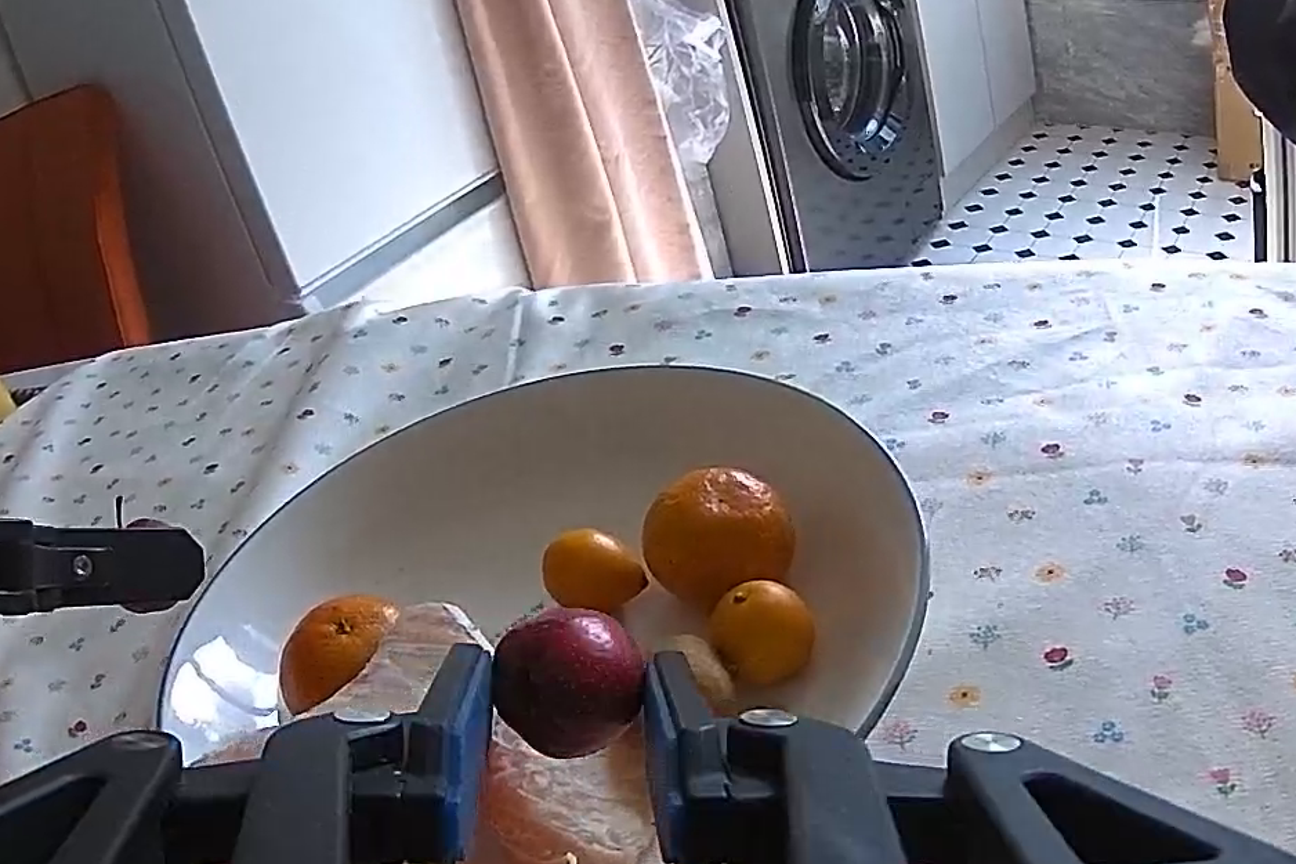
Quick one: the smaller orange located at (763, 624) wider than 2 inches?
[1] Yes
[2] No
2
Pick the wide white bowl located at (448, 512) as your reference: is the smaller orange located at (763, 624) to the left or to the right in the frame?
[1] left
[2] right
2
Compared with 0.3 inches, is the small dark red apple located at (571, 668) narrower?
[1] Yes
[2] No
2
